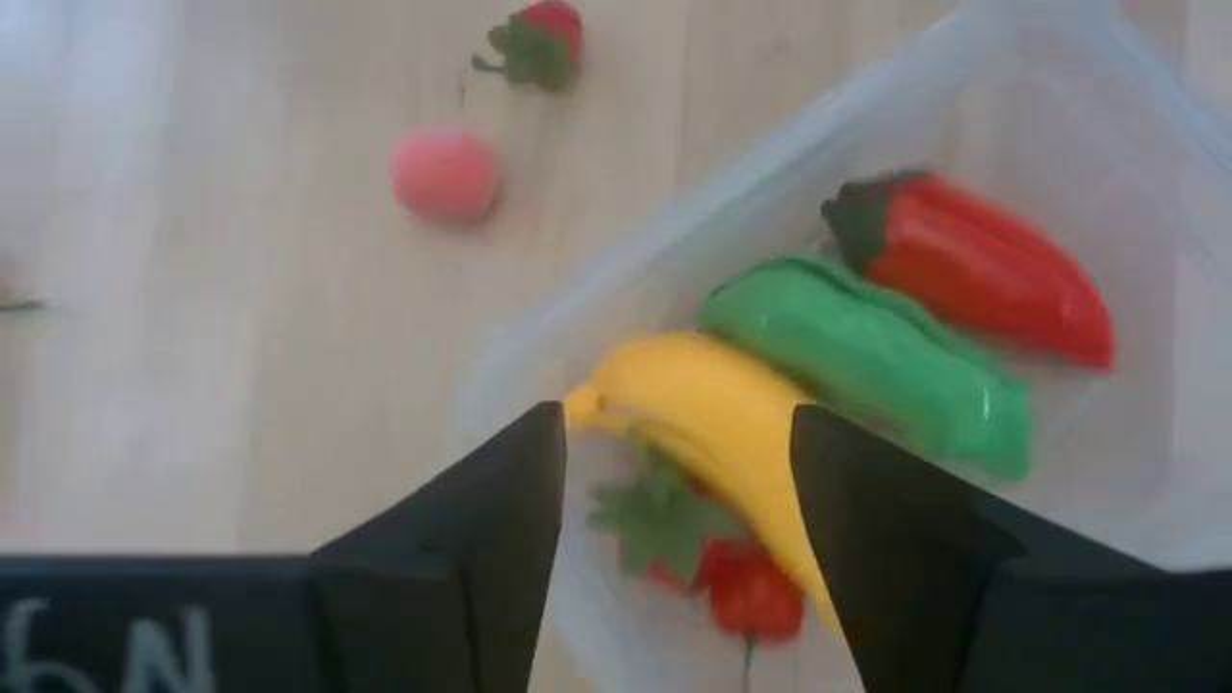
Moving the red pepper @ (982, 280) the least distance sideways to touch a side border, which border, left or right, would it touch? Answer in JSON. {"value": "right"}
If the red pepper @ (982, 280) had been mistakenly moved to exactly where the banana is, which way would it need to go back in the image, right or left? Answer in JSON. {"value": "right"}
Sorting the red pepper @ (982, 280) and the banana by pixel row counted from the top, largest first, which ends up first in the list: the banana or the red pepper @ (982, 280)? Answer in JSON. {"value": "the banana"}
